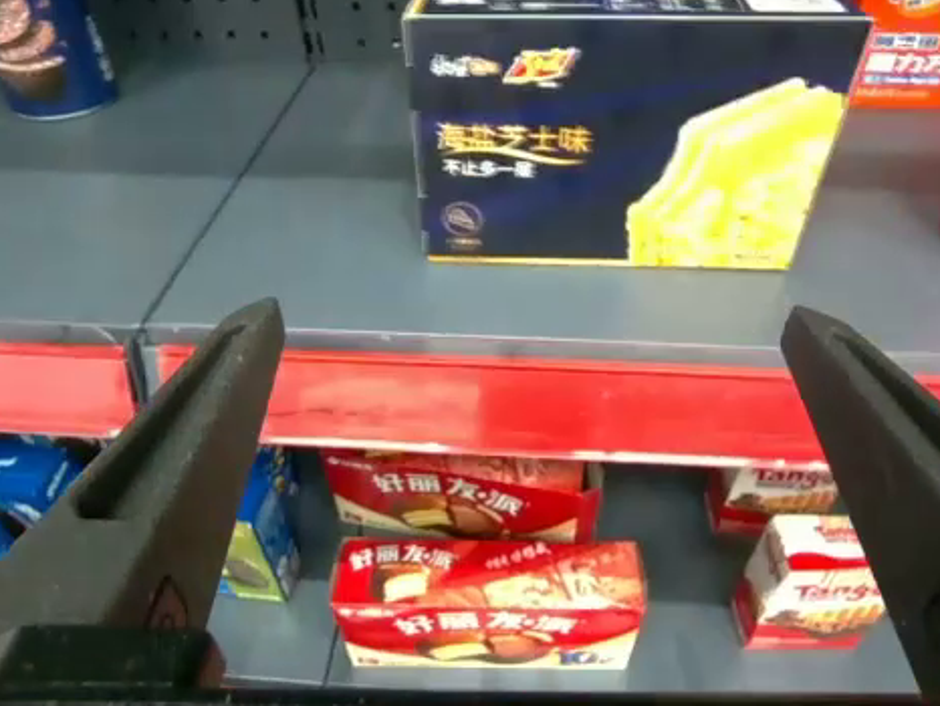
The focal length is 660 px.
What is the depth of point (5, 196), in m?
0.354
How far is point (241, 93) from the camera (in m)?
0.442
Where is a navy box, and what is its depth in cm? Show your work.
Pixel: (634, 130)
Edges: (412, 118), (841, 128)
Span in the image = √((841 − 412)² + (128 − 118)²) = 429 px
True span ≈ 17.6 cm
Distance = focal length × true span ÷ span in the image = 660 × 17.6 ÷ 429 = 27.1 cm
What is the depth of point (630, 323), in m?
0.282
